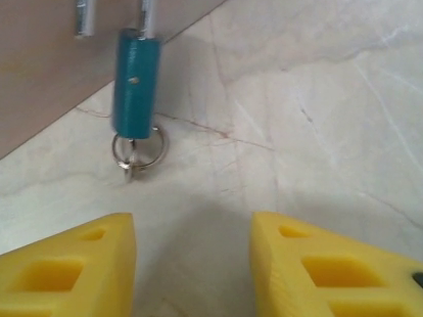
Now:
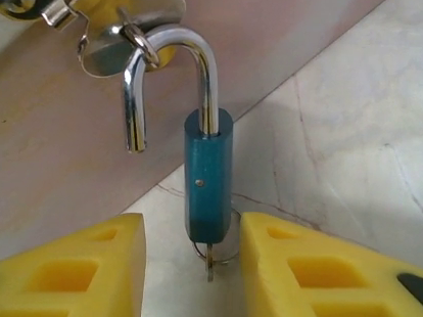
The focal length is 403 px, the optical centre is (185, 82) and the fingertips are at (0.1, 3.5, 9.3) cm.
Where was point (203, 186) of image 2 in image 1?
[138, 84]
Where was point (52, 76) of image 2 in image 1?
out of view
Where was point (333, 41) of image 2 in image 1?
out of view
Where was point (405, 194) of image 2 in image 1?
[295, 107]
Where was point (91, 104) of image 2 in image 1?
[33, 1]
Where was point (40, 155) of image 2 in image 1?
out of view
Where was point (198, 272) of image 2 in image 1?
[118, 180]
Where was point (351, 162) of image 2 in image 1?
[255, 83]
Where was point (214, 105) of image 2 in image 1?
[151, 11]
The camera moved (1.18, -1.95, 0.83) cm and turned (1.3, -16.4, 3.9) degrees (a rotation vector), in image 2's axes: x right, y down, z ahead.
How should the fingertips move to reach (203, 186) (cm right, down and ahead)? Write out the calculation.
In image 1: (138, 84)
Lens distortion: small
Without the rotation = (138, 84) rotated by (-1.3, 16.4, -3.9) degrees = (255, 93)
Disparity in y = 93 - 186 = -93 px
Pixels from centre = 93 - 82 = 11 px
Depth = (focal length × move down - pixels from centre × move ahead) / disparity = (403 × (-1.95) - 11 × 0.83) / (-93) = (-785.85 - 9.13) / (-93) = -794.98 / (-93) = 8.5 cm
Right of the camera = (x - centre x) × depth / focal length = (203 - 185) × 8.5 / 403 = 0.4 cm
Down from the camera = (y - centre y) × depth / focal length = (186 - 82) × 8.5 / 403 = 2.2 cm
Offset = (right, down, depth) - fingertips = (0.4, 2.2, 8.5) - (0.1, 3.5, 9.3) = (0.3, -1.3, -0.8) cm
Between the fingers? maybe
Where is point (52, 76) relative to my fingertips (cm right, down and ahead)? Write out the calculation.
In image 1: out of view, so can't triangulate
Estimated depth ≈ 7.9 cm
Right of the camera = (x - centre x) × depth / focal length = (52 - 185) × 7.9 / 403 = -2.6 cm
Down from the camera = (y - centre y) × depth / focal length = (76 - 82) × 7.9 / 403 = -0.1 cm
Offset = (right, down, depth) - fingertips = (-2.6, -0.1, 7.9) - (0.1, 3.5, 9.3) = (-2.7, -3.6, -1.4) cm
Between the fingers? no
